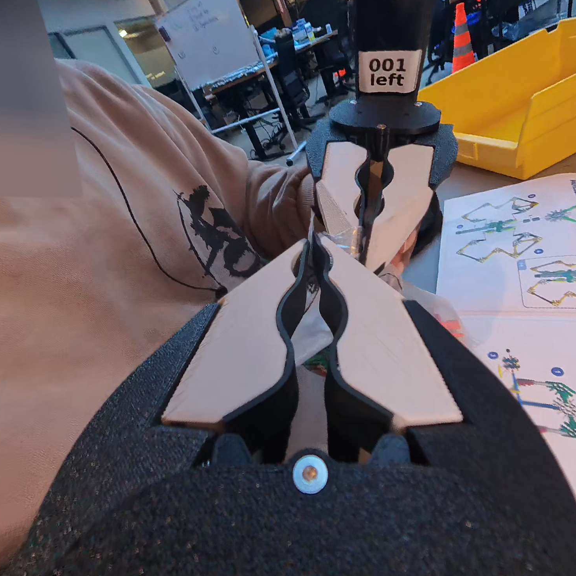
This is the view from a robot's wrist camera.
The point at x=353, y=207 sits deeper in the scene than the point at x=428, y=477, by 99 mm.
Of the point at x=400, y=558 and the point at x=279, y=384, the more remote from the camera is the point at x=279, y=384.
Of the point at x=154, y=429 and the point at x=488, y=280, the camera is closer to the point at x=154, y=429.
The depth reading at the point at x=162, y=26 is 2800 mm.
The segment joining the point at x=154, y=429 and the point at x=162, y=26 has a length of 3780 mm.
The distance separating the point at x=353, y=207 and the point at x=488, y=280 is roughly 199 mm.
